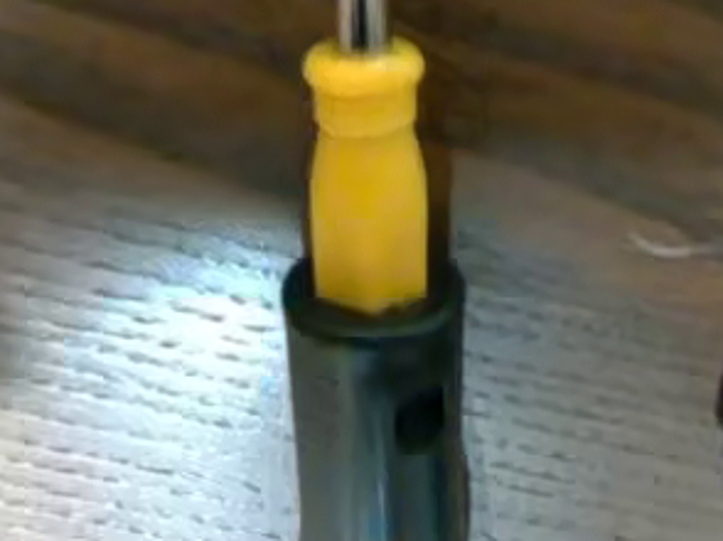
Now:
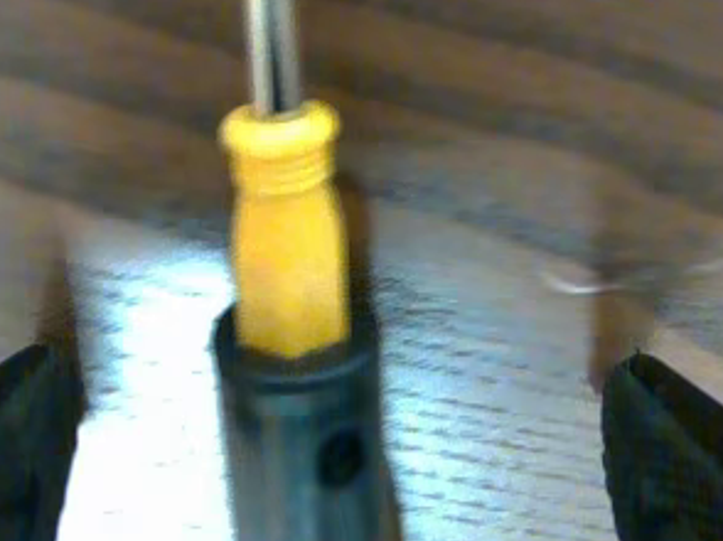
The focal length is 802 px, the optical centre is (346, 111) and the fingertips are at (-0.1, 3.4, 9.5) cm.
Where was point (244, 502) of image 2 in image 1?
[308, 464]
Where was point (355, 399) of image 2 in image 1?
[436, 358]
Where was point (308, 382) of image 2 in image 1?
[388, 337]
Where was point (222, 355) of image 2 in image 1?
[291, 307]
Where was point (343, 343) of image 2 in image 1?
[425, 298]
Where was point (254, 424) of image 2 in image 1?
[327, 380]
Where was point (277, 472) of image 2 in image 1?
[350, 431]
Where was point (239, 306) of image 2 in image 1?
[316, 253]
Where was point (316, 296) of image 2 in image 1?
[398, 246]
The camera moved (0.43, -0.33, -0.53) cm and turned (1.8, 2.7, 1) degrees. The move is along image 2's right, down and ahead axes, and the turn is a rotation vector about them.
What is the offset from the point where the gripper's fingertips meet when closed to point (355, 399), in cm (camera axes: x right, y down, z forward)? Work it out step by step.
Match in image 1: (436, 358)
Lens distortion: small
Corrected for the turn = (436, 358) rotated by (-1.8, -2.7, -1) degrees = (403, 383)
Shift in x = 403 - 355 = 48 px
Pixels from centre = 403 - 346 = 57 px
Depth = (focal length * move right - pixels from centre * move ahead) / shift = (802 * 0.43 - 57 * (-0.53)) / 48 = (344.86 - (-30.21)) / 48 = 375.07 / 48 = 7.8 cm
Right of the camera = (x - centre x) * depth / focal length = (355 - 346) * 7.8 / 802 = 0.1 cm
Down from the camera = (y - centre y) * depth / focal length = (399 - 111) * 7.8 / 802 = 2.8 cm
From the fingertips = (right, down, depth) - fingertips = (0.1, 2.8, 7.8) - (-0.1, 3.4, 9.5) = (0.2, -0.6, -1.7) cm
Between the fingers? maybe
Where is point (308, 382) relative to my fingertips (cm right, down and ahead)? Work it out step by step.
Match in image 1: (388, 337)
Lens distortion: small
Corrected for the turn = (388, 337) rotated by (-1.8, -2.7, -1) degrees = (355, 364)
Shift in x = 355 - 308 = 47 px
Pixels from centre = 355 - 346 = 9 px
Depth = (focal length * move right - pixels from centre * move ahead) / shift = (802 * 0.43 - 9 * (-0.53)) / 47 = (344.86 - (-4.77)) / 47 = 349.63 / 47 = 7.4 cm
Right of the camera = (x - centre x) * depth / focal length = (308 - 346) * 7.4 / 802 = -0.4 cm
Down from the camera = (y - centre y) * depth / focal length = (382 - 111) * 7.4 / 802 = 2.5 cm
From the fingertips = (right, down, depth) - fingertips = (-0.4, 2.5, 7.4) - (-0.1, 3.4, 9.5) = (-0.3, -0.9, -2.1) cm
Between the fingers? maybe
